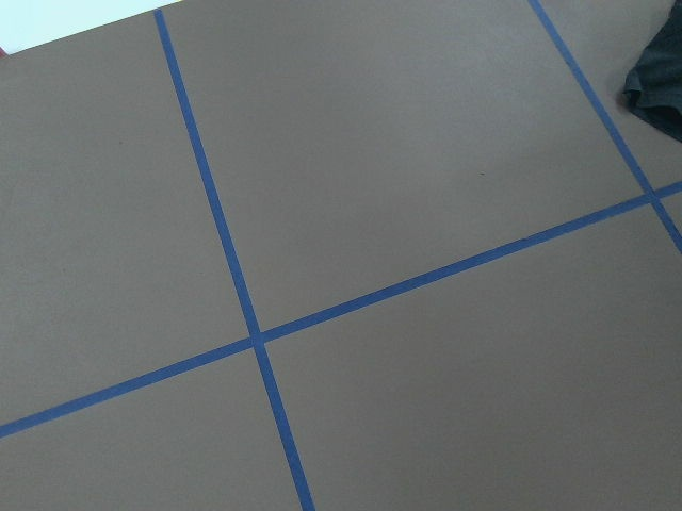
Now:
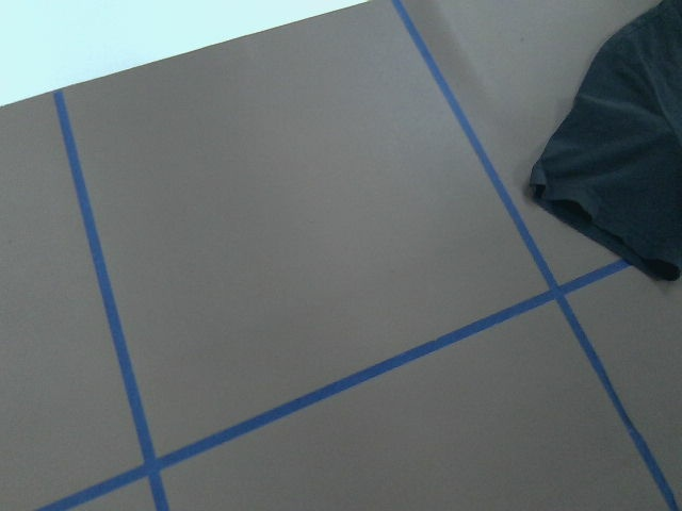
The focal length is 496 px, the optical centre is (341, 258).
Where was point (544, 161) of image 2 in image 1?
[638, 68]
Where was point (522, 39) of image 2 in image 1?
out of view
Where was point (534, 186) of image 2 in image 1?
[629, 93]
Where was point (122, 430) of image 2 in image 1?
[228, 307]
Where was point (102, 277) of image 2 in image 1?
[208, 173]
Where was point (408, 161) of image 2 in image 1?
[499, 70]
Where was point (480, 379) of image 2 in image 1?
[571, 275]
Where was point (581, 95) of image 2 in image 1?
[677, 6]
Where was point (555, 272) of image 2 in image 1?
[650, 177]
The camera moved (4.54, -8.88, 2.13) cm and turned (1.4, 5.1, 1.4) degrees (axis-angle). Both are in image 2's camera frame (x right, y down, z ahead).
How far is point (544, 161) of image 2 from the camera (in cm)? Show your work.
In image 1: (638, 68)
Lens distortion: small
Corrected for the turn = (638, 68) rotated by (-1.4, -5.1, -1.4) degrees = (574, 84)
Shift in y = 84 - 161 = -77 px
Pixels from centre = 84 - 258 = -174 px
Depth = (focal length * move down - pixels from centre * move ahead) / shift = (496 * (-8.88) - (-174) * 2.13) / (-77) = (-4404.48 - (-370.62)) / (-77) = -4033.86 / (-77) = 52.4 cm
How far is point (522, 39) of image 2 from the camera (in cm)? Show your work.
In image 1: out of view, so can't triangulate
Depth ≈ 59.1 cm
